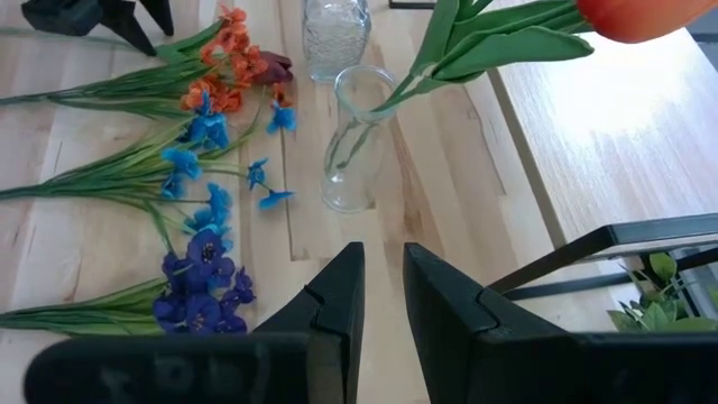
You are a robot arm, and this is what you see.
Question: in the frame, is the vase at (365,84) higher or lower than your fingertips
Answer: higher

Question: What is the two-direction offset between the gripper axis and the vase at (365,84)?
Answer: left by 0.5 centimeters, up by 4.1 centimeters

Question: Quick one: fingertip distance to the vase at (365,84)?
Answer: about 18.0 centimeters

